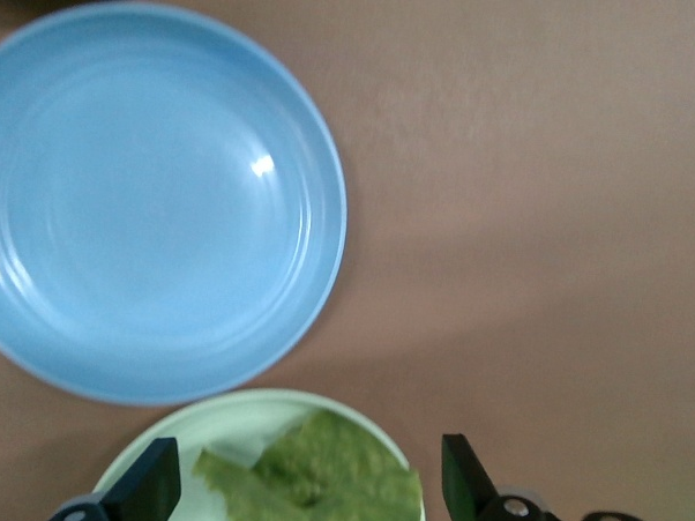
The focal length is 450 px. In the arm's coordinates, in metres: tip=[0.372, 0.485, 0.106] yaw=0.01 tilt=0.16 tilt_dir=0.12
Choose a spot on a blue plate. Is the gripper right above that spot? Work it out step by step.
Blue plate: at (143, 195)
Spot straight below the gripper: (294, 359)
Error right in the image ≈ -0.080 m
Error up in the image ≈ 0.099 m
Image right, in the arm's axes = (cos(yaw), sin(yaw)) = (cos(0.01), sin(0.01)) = (1.000, 0.010)
Image up, in the arm's axes = (-sin(yaw), cos(yaw)) = (-0.010, 1.000)
Move = error right × image right + error up × image up = -0.080 × (1.000, 0.010) + 0.099 × (-0.010, 1.000) = (-0.081, 0.098) m
Target = tip + move = (0.372, 0.485) + (-0.081, 0.098) = (0.291, 0.583) m
Distance to move = √((-0.081)² + 0.098²) = 0.127 m
Lined up (within 0.02 m)? 0.127 ≥ 0.02, so no
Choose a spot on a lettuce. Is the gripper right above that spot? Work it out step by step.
Lettuce: at (316, 491)
Spot straight below the gripper: (294, 359)
Error right in the image ≈ 0.011 m
Error up in the image ≈ -0.078 m
Image right, in the arm's axes = (cos(yaw), sin(yaw)) = (cos(0.01), sin(0.01)) = (1.000, 0.010)
Image up, in the arm's axes = (-sin(yaw), cos(yaw)) = (-0.010, 1.000)
Move = error right × image right + error up × image up = 0.011 × (1.000, 0.010) + (-0.078) × (-0.010, 1.000) = (0.012, -0.078) m
Target = tip + move = (0.372, 0.485) + (0.012, -0.078) = (0.384, 0.407) m
Distance to move = √(0.012² + (-0.078)²) = 0.079 m
Lined up (within 0.02 m)? 0.079 ≥ 0.02, so no
